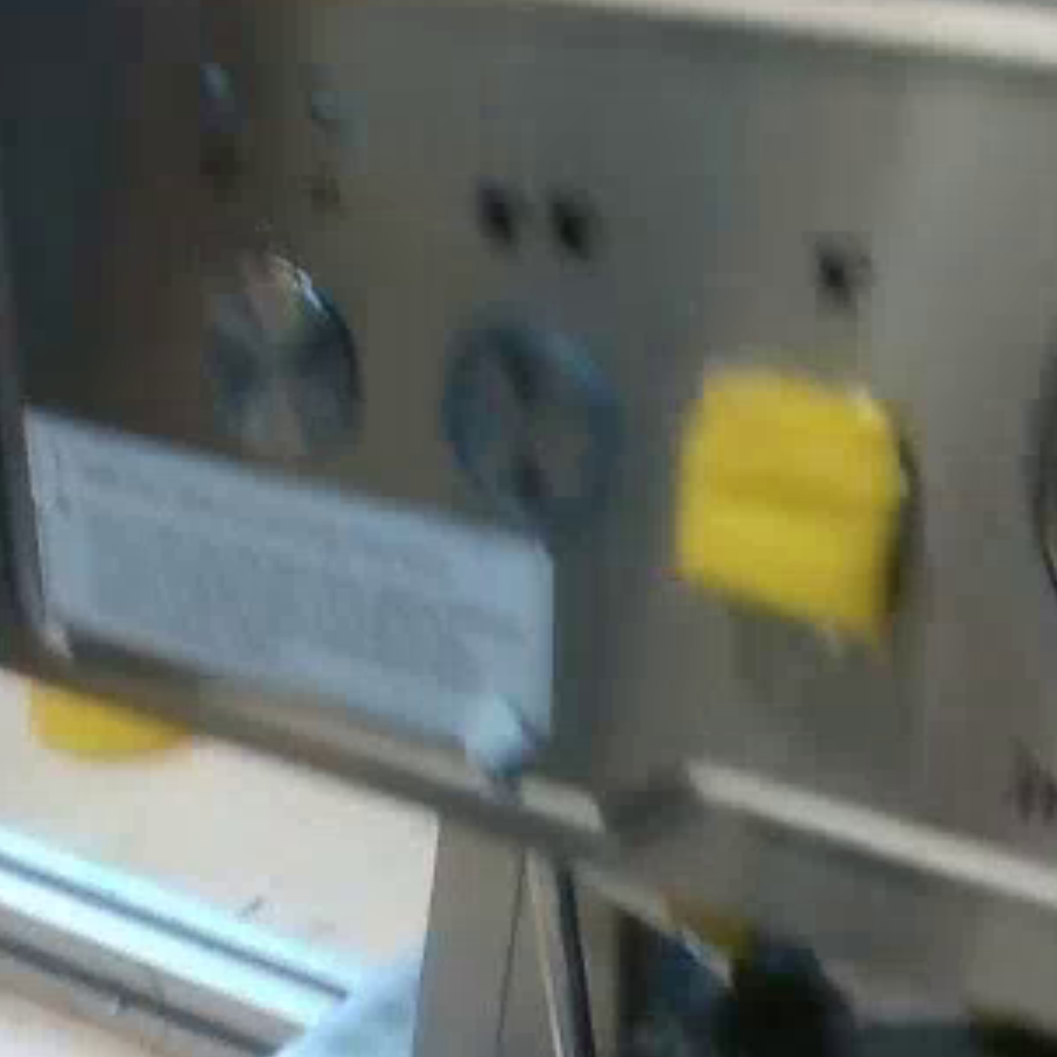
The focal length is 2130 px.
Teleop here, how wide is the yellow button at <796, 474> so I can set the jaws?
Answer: about 2.1 cm
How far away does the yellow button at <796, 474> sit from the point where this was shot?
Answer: about 19.2 cm
